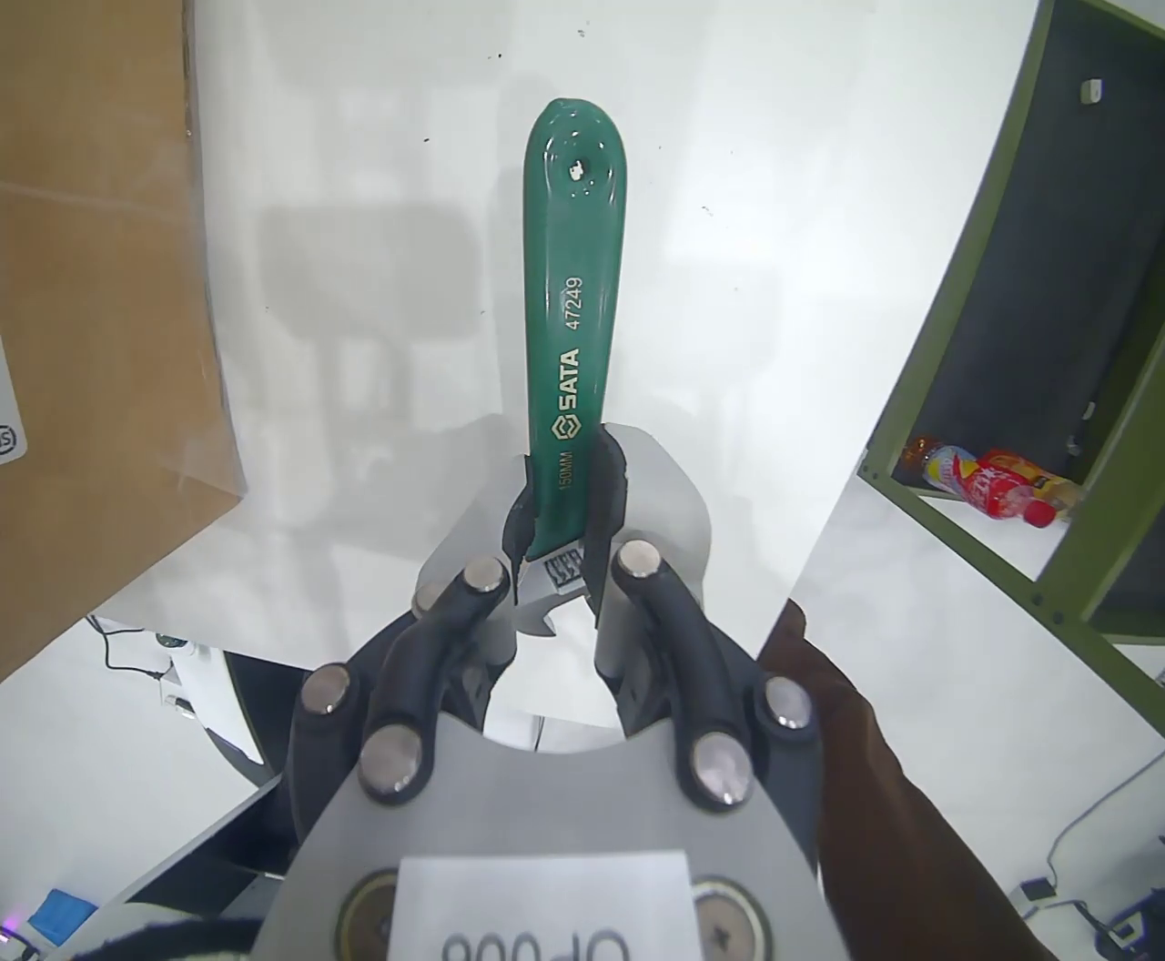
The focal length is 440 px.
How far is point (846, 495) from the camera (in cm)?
82.4
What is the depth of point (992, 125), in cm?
10.9
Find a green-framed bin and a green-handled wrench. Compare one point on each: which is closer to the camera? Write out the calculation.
Green-framed bin: pixel (1003, 319), depth ≈ 55.2 cm
Green-handled wrench: pixel (575, 271), depth ≈ 9.9 cm
Compare the depths: 9.9 < 55.2
Closer to the camera: green-handled wrench
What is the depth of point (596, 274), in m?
0.100
